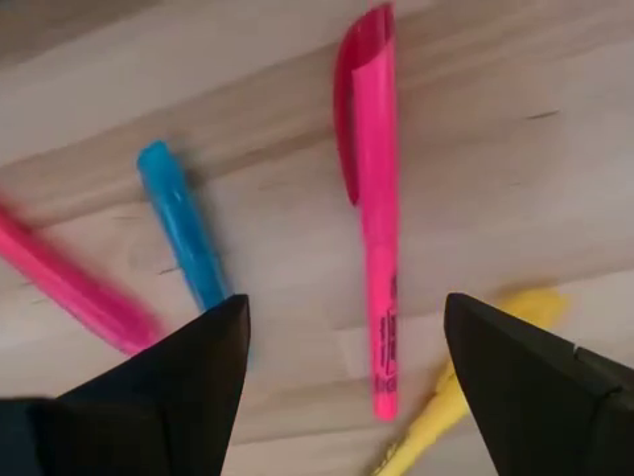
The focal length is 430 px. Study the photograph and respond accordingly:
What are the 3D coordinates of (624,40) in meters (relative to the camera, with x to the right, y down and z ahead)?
(0.078, -0.050, 0.109)

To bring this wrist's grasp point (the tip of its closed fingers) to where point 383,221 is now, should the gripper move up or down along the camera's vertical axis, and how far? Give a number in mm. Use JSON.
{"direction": "up", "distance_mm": 25}

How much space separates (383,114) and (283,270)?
6.2 cm

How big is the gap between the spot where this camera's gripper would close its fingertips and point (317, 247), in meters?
0.04

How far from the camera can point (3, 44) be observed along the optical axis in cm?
12.4

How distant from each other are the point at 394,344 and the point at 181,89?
10.7cm

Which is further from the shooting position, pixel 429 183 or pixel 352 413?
pixel 352 413

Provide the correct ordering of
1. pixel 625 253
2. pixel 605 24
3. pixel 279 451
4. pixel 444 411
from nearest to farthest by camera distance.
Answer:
pixel 605 24 → pixel 625 253 → pixel 444 411 → pixel 279 451

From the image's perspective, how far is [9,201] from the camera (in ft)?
0.47

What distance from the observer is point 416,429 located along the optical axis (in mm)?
162

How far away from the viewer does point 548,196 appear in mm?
127

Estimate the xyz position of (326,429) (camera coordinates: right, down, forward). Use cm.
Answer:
(0.4, 7.8, 17.3)

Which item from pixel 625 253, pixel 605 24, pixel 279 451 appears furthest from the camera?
pixel 279 451

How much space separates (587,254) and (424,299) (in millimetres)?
52

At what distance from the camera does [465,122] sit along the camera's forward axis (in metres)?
0.12

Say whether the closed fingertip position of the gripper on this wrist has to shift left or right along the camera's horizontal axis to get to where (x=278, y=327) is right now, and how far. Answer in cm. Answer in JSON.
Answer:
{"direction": "left", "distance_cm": 2.3}

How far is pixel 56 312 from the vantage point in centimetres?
16.2

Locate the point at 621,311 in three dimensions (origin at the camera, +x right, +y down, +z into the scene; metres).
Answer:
(0.099, 0.024, 0.139)

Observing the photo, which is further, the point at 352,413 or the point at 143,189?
the point at 352,413

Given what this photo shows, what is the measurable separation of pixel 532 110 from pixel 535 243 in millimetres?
41

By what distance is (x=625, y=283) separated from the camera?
0.14m

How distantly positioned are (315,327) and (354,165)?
0.202 feet

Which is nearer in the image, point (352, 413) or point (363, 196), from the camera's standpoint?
point (363, 196)

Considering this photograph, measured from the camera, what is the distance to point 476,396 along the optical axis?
0.09 meters

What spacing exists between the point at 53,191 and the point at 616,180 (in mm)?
175

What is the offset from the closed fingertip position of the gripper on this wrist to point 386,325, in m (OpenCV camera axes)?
(0.014, 0.010, 0.034)

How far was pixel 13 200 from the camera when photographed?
14.4 cm
